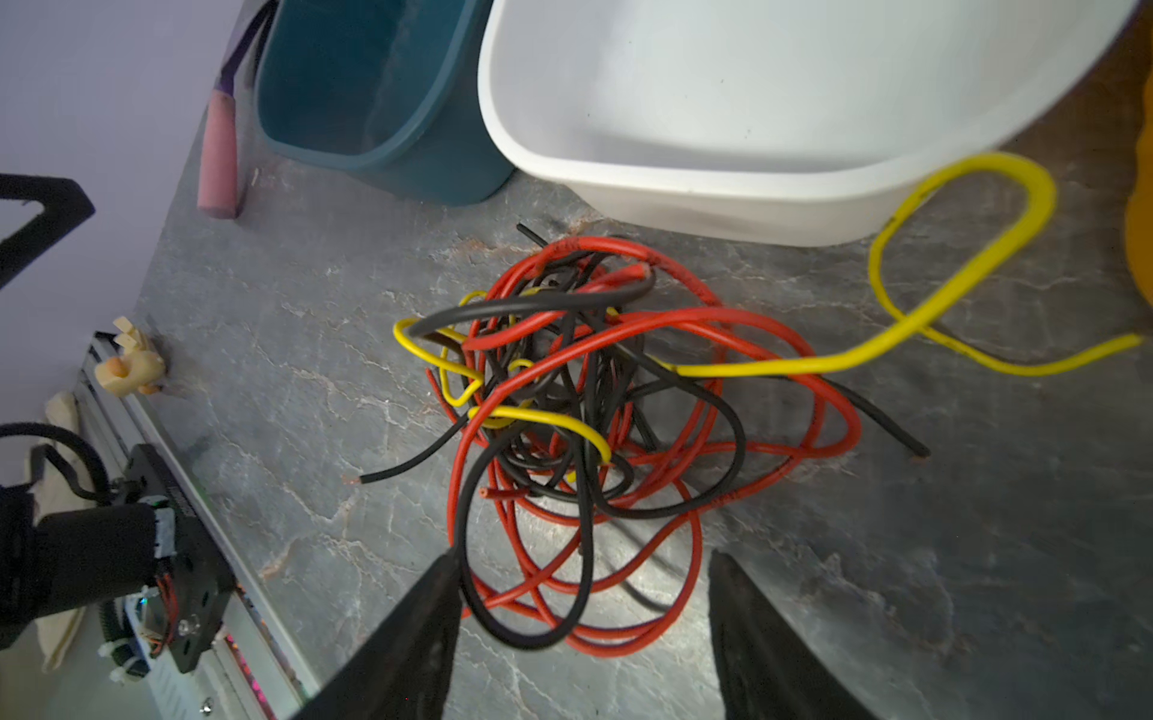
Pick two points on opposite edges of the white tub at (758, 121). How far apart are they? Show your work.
Real size ≈ 13.7 cm
Opposite edges: (485, 123), (1028, 123)
Size in the image = 1028 - 485 = 543 px
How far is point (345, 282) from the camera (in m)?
0.274
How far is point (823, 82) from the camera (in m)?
0.152
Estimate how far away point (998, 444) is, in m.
0.119
